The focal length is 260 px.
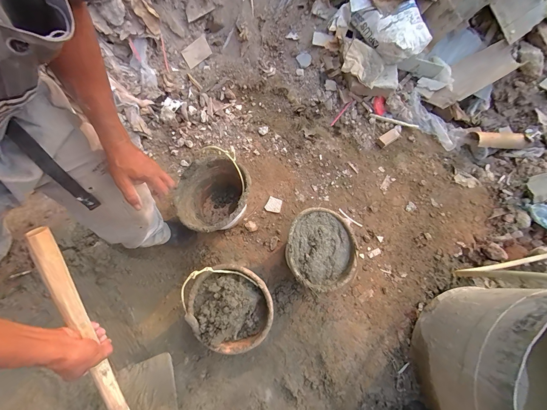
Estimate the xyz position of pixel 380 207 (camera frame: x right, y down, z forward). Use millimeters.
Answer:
(500, 13, 1210)

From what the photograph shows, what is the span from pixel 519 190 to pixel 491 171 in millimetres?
138

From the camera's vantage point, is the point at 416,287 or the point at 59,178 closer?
the point at 59,178

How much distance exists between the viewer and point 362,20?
4.111ft

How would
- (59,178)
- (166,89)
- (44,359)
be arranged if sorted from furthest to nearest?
1. (166,89)
2. (59,178)
3. (44,359)

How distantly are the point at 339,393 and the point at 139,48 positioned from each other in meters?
1.602

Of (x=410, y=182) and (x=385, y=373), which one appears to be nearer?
(x=385, y=373)

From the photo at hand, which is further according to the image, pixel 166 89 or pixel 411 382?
pixel 166 89

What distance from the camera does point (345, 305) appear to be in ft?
3.364

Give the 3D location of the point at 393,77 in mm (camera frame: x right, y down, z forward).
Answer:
(578, -616, 1246)

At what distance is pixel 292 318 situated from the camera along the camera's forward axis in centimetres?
98.7

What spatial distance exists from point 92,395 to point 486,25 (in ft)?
7.594

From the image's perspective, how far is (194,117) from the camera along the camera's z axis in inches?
47.39

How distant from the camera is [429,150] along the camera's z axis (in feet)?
4.255

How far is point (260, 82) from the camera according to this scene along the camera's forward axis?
1354 mm

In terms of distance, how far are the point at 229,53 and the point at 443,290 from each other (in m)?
1.491

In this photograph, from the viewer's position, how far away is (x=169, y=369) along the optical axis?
77.7 centimetres

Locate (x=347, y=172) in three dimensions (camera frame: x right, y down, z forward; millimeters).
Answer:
(359, -158, 1247)

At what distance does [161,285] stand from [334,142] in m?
1.015

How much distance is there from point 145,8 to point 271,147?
2.496ft

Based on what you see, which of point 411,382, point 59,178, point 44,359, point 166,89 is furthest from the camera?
point 166,89

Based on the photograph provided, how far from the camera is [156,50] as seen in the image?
1.233 m

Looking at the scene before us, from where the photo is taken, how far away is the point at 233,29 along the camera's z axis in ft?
4.280
